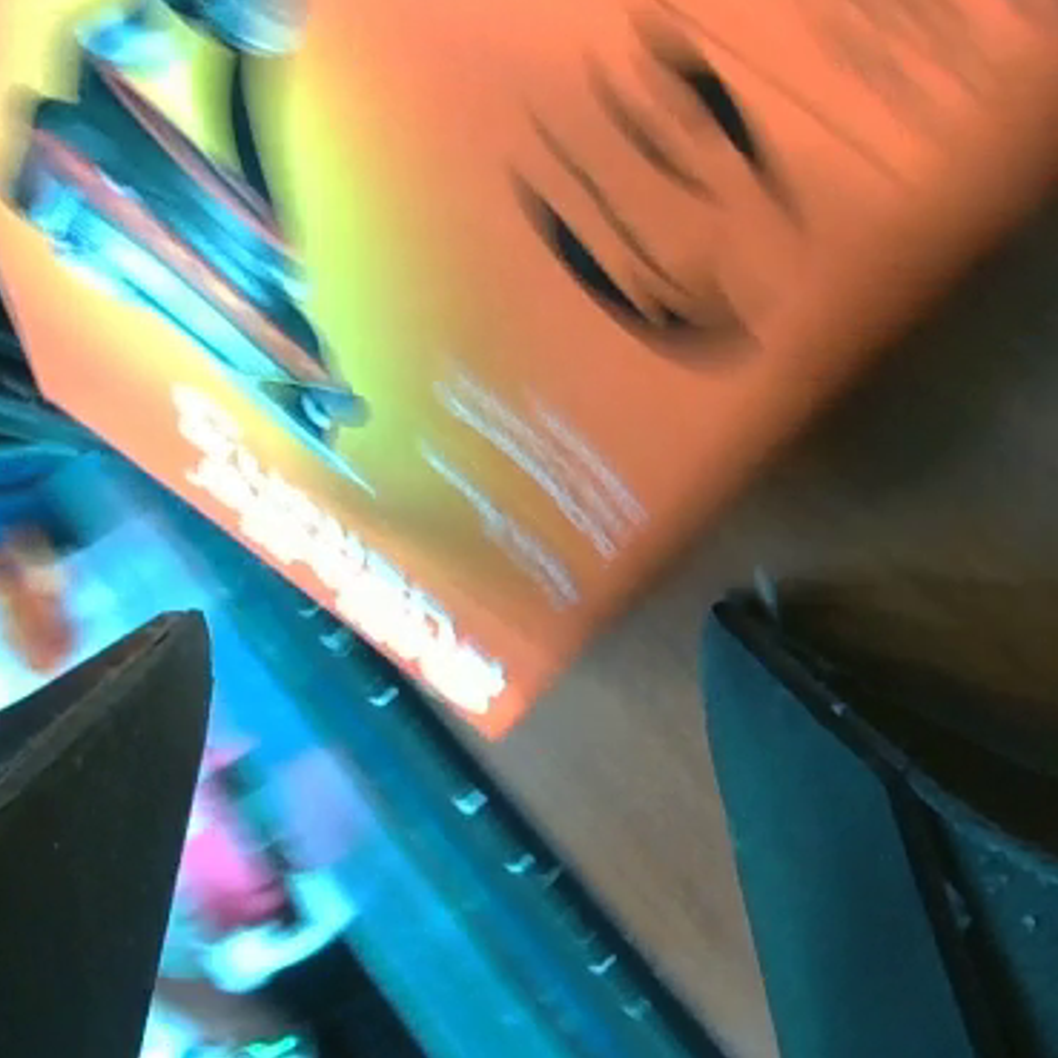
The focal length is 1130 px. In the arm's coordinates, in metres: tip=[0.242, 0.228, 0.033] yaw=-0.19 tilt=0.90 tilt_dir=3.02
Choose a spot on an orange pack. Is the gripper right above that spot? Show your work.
Orange pack: pixel (199, 27)
Going straight down, the gripper lands at: (491, 603)
Offset right in the picture: about -0.030 m
Offset up in the picture: about 0.075 m
Picture right, in the arm's axes = (cos(yaw), sin(yaw)) = (cos(-0.19), sin(-0.19)) = (0.982, -0.189)
Picture up, in the arm's axes = (-sin(yaw), cos(yaw)) = (0.189, 0.982)
Move = offset right * picture right + offset up * picture up = -0.030 * (0.982, -0.189) + 0.075 * (0.189, 0.982) = (-0.015, 0.079) m
New position = tip + move = (0.242, 0.228) + (-0.015, 0.079) = (0.227, 0.307) m
Length of the move = sqrt((-0.015)^2 + 0.079^2) = 0.080 m
Lined up (within 0.02 m)? 0.080 >= 0.02, so no
